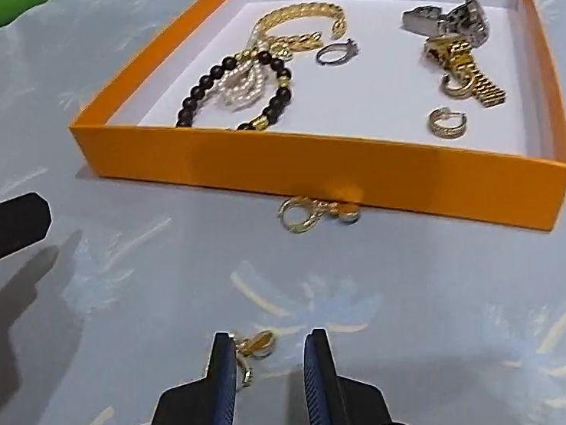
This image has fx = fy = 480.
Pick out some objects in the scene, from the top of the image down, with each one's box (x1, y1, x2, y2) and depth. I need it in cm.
- gold bracelet: [249, 2, 347, 60]; 26.2 cm
- silver ring: [316, 39, 358, 66]; 25.9 cm
- black bead bracelet: [176, 51, 292, 130]; 22.5 cm
- gold earring: [440, 70, 477, 100]; 21.7 cm
- gold earring: [427, 107, 468, 140]; 20.1 cm
- gold earring: [278, 196, 361, 234]; 18.0 cm
- gold earring: [233, 330, 276, 390]; 14.4 cm

